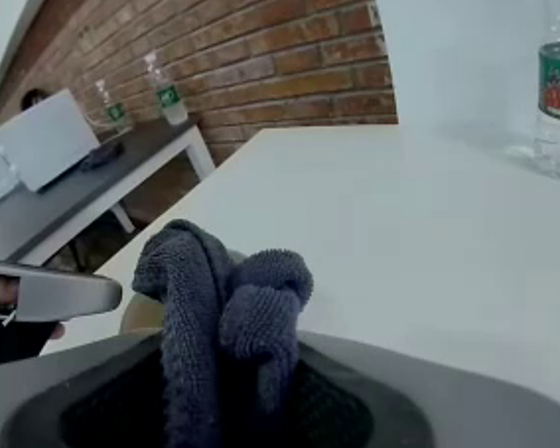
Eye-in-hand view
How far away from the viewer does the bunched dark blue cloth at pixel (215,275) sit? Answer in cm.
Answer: Looks like 9.9 cm.
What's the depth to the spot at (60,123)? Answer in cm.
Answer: Close to 75.6 cm.
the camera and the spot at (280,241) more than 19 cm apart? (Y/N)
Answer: Y
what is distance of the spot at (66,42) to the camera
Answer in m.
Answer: About 0.921 m from the camera.
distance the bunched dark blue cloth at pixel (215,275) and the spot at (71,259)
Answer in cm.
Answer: That's roughly 212.1 cm.
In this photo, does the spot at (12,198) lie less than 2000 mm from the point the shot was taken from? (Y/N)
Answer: Y
